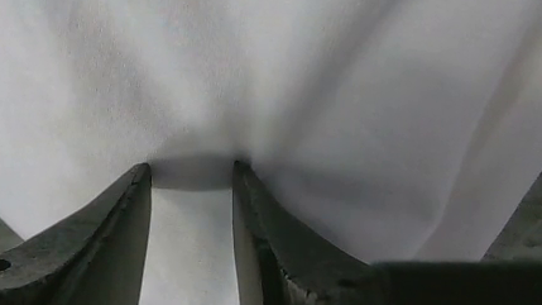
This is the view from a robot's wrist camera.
How far to the side of the end effector does the white cloth at pixel (351,3) lie?
right by 3.6 cm
